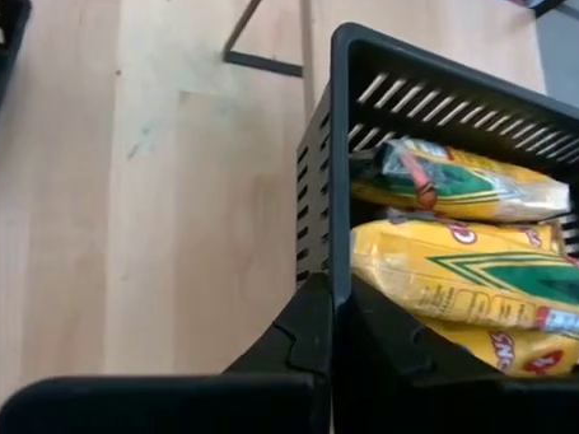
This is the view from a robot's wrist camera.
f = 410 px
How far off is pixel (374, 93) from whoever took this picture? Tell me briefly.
The camera is 145 millimeters from pixel (374, 93).
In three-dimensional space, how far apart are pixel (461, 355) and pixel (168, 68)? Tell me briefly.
~330 millimeters
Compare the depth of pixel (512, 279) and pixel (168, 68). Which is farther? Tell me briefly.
Looks like pixel (168, 68).
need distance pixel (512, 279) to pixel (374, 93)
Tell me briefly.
About 78 millimeters apart.
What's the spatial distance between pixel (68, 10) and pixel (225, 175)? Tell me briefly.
168 millimeters or so.
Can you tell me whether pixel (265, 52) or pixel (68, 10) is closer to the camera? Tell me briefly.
Pixel (68, 10), it seems.
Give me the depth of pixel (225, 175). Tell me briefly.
The camera is 339 millimeters from pixel (225, 175).
